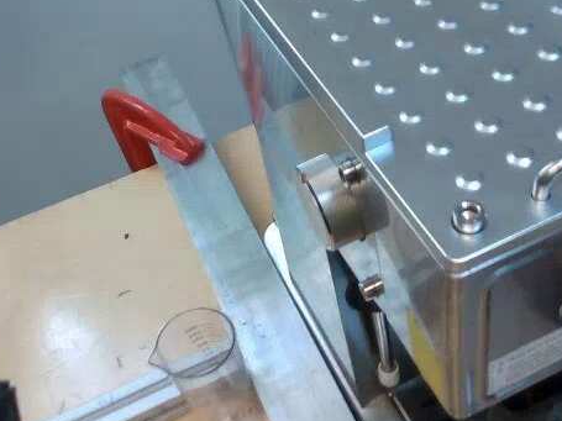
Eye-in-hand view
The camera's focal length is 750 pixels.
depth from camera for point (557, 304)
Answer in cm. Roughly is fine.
Roughly 25 cm from the viewpoint.
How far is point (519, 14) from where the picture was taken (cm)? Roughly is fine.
Close to 26 cm.
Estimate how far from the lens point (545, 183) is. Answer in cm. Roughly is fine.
21 cm, roughly.
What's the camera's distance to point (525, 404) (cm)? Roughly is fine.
Looks like 46 cm.
